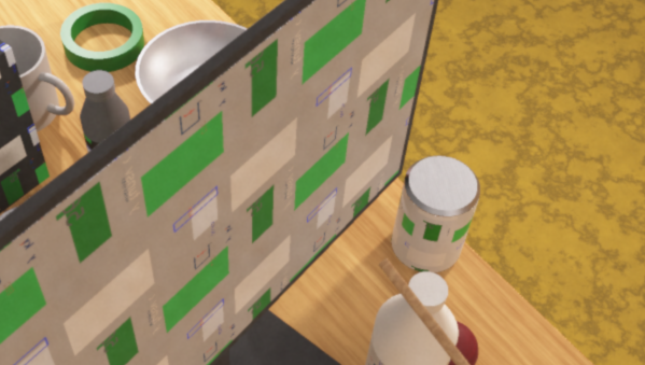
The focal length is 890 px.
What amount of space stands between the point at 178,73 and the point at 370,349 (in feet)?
1.570

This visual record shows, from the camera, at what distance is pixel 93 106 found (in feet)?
2.829

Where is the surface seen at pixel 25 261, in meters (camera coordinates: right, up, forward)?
(-0.147, -0.039, 0.437)

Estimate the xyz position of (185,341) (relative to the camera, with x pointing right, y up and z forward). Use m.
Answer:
(-0.102, -0.119, 0.661)

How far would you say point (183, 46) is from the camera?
1087mm

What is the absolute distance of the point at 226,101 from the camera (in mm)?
515

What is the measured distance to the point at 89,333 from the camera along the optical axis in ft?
1.745

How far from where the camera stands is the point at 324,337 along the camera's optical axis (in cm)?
87.6

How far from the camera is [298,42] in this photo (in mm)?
549

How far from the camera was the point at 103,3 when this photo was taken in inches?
43.92

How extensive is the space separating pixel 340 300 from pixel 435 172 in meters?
0.162

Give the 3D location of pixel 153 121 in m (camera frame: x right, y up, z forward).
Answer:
(-0.089, 0.032, 0.464)

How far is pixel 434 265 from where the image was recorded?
912mm

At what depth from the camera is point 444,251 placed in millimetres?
893

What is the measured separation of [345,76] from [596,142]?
135.4 cm
